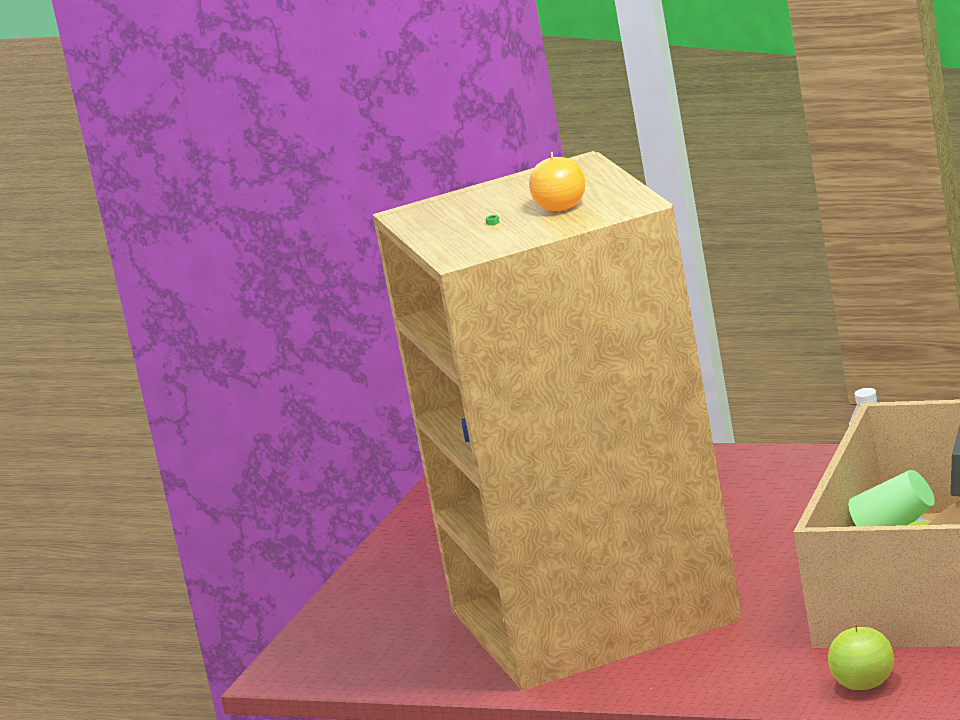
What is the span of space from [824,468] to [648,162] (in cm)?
153.4

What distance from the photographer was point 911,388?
7.201 meters

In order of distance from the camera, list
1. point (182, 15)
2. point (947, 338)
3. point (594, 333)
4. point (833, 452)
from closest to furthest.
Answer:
point (594, 333)
point (833, 452)
point (182, 15)
point (947, 338)

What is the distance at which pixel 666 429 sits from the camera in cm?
487.4

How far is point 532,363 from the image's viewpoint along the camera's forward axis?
4.780 m

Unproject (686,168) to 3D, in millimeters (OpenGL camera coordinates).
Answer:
(379, 352, -6842)

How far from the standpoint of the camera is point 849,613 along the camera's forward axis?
484.9cm

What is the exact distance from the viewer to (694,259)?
22.568ft

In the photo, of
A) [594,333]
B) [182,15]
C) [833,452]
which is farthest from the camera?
[182,15]

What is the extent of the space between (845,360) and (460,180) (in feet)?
5.551

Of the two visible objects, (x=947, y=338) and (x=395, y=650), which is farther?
(x=947, y=338)

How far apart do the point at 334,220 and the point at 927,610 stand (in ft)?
4.687

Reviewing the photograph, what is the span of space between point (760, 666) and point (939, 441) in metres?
0.481

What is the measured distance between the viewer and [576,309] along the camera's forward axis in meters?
4.778

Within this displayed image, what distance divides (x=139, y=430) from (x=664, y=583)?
119.08 inches

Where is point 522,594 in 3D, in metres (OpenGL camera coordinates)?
(0.056, -0.307, -4.878)

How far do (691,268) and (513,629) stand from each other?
2.096 meters

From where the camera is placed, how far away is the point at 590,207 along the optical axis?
4.833m

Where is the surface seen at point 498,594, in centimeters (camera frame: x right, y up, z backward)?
(2.6, -32.5, -516.7)

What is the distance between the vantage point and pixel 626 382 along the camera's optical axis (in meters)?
4.833

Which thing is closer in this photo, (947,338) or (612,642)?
(612,642)

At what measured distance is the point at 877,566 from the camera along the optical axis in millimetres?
4807
